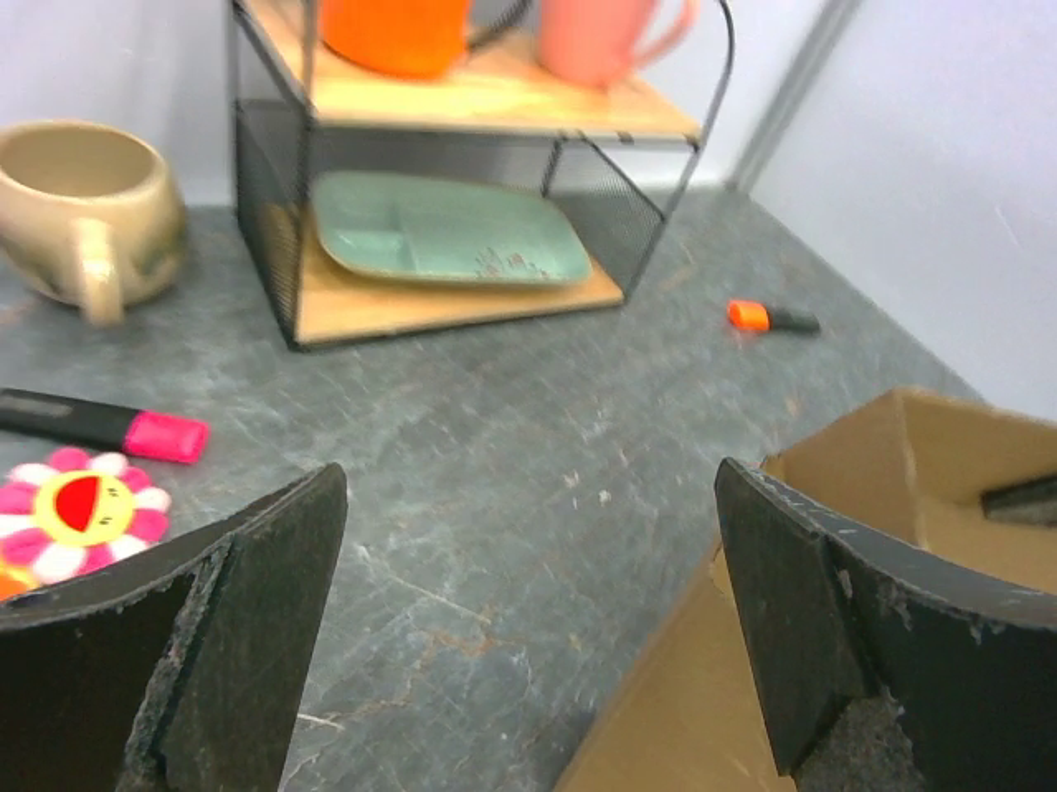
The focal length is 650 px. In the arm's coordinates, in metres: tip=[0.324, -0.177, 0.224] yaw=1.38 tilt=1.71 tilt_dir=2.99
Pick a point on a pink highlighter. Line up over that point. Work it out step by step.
Pink highlighter: pixel (141, 433)
Where the gripper would land: (403, 775)
Error right in the image ≈ -0.166 m
Error up in the image ≈ 0.141 m
Image right, in the arm's axes = (cos(yaw), sin(yaw)) = (cos(1.38), sin(1.38)) = (0.190, 0.982)
Image up, in the arm's axes = (-sin(yaw), cos(yaw)) = (-0.982, 0.190)
Move = error right · image right + error up · image up = -0.166 · (0.190, 0.982) + 0.141 · (-0.982, 0.190) = (-0.170, -0.136) m
New position = tip + move = (0.324, -0.177) + (-0.170, -0.136) = (0.154, -0.313) m
Length of the move = √((-0.170)² + (-0.136)²) = 0.218 m
Already lined up (within 0.02 m)? 0.218 ≥ 0.02, so no
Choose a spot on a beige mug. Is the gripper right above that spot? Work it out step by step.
Beige mug: pixel (93, 215)
Where the gripper would land: (403, 775)
Error right in the image ≈ -0.219 m
Error up in the image ≈ 0.225 m
Image right, in the arm's axes = (cos(yaw), sin(yaw)) = (cos(1.38), sin(1.38)) = (0.190, 0.982)
Image up, in the arm's axes = (-sin(yaw), cos(yaw)) = (-0.982, 0.190)
Move = error right · image right + error up · image up = -0.219 · (0.190, 0.982) + 0.225 · (-0.982, 0.190) = (-0.263, -0.172) m
New position = tip + move = (0.324, -0.177) + (-0.263, -0.172) = (0.061, -0.349) m
Length of the move = √((-0.263)² + (-0.172)²) = 0.314 m
Lined up (within 0.02 m)? 0.314 ≥ 0.02, so no
